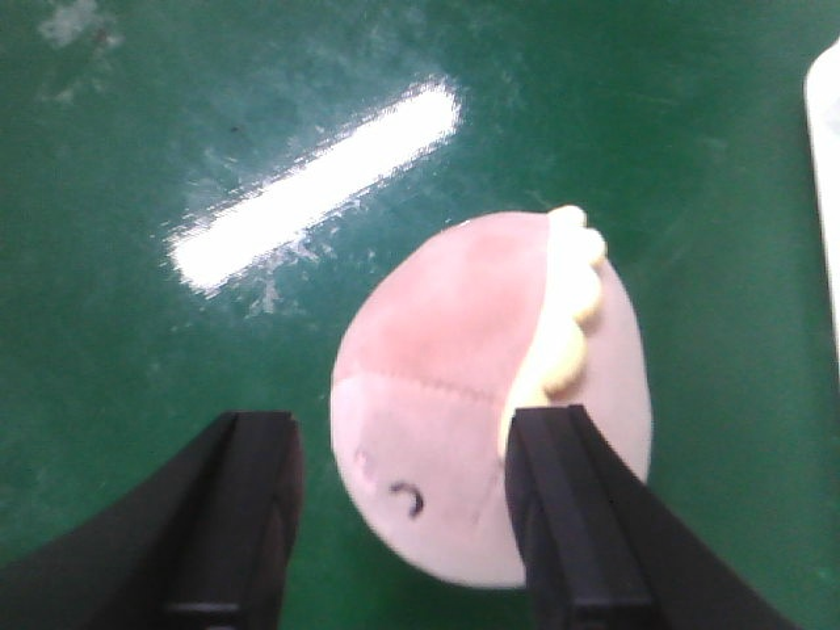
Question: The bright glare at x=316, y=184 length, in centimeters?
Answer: 12.0 cm

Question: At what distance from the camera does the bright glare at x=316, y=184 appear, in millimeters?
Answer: 236 mm

